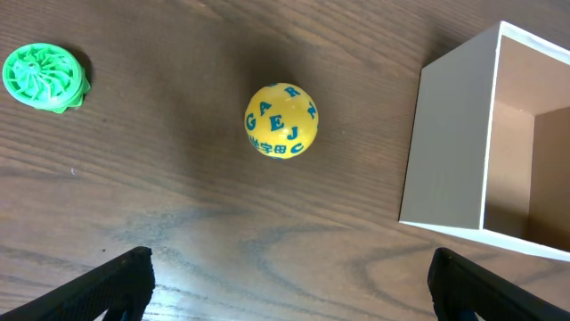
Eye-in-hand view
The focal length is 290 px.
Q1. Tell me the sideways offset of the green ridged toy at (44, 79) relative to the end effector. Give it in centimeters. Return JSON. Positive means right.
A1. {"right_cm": -18.8}

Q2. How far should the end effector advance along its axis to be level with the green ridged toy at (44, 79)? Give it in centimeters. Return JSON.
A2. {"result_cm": 15.6}

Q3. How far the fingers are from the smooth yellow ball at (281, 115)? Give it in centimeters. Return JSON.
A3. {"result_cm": 15.1}

